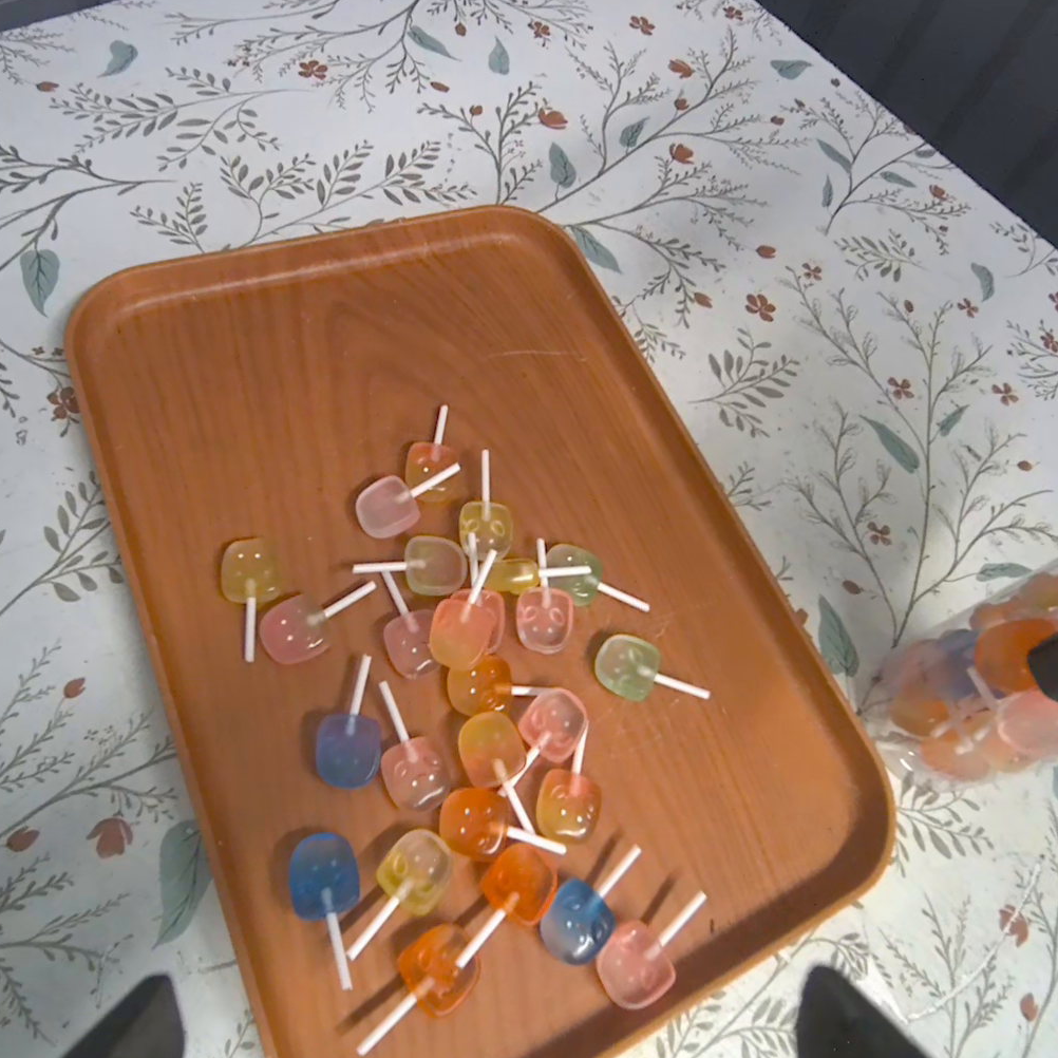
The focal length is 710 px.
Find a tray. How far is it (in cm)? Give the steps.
Position in the image: (263, 369)
Opposite edges: (376, 226), (616, 1053)
Apparent span = √((616 − 376)² + (1053 − 226)²) = 861 px
True span ≈ 31.5 cm
Distance from the camera = focal length × true span / apparent span = 710 × 31.5 / 861 = 26.0 cm
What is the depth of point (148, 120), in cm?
33.0
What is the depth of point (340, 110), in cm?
35.9
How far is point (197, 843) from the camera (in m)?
0.22
